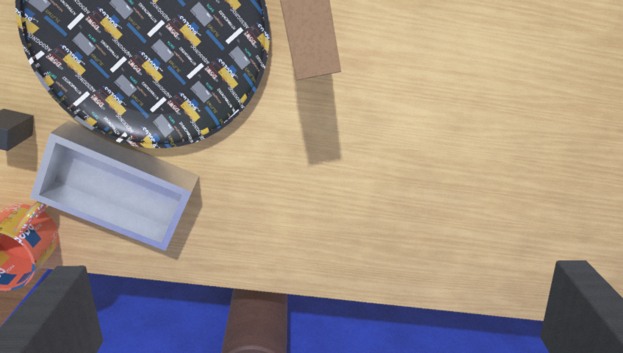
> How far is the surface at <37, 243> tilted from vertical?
About 1°
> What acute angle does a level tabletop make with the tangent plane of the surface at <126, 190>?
About 0°
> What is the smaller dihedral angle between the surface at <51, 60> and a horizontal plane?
About 25°
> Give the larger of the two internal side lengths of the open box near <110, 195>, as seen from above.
About 134 millimetres
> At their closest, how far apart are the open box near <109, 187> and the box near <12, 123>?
About 30 millimetres
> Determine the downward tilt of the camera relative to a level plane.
About 67°
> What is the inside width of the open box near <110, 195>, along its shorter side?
About 64 millimetres
